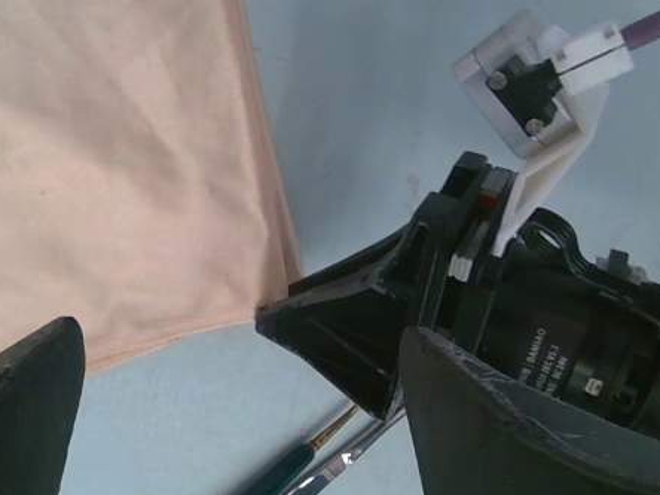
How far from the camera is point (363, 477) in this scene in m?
0.410

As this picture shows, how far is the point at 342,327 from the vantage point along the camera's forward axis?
0.914 feet

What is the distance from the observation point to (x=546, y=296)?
0.240m

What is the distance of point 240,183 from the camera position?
324 millimetres

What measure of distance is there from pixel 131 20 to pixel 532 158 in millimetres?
180

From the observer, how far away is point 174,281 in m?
0.312

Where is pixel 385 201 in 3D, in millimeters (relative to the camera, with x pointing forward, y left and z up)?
(381, -31, 27)

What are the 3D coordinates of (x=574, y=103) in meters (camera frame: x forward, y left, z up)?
(0.206, -0.073, 0.044)

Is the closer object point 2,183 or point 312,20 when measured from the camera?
point 2,183

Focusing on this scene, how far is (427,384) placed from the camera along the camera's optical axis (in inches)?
5.11

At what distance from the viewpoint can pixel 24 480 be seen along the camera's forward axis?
10.6 centimetres

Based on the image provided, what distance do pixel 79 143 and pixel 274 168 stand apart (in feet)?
0.334

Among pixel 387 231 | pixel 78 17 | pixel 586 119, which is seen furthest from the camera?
pixel 387 231

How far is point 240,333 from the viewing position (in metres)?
0.339

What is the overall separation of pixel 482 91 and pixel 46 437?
0.167 m

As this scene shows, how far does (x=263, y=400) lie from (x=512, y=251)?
0.564ft

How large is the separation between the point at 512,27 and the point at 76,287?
20.8cm

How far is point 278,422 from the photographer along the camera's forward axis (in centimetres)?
36.4

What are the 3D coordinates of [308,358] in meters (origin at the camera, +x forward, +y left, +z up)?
(0.298, 0.011, -0.052)

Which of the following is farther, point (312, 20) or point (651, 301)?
point (312, 20)

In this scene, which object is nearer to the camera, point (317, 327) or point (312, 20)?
point (317, 327)

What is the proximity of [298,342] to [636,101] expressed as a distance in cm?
34.6

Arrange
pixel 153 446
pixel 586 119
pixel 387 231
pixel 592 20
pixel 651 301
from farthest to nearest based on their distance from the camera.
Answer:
pixel 592 20, pixel 387 231, pixel 153 446, pixel 651 301, pixel 586 119
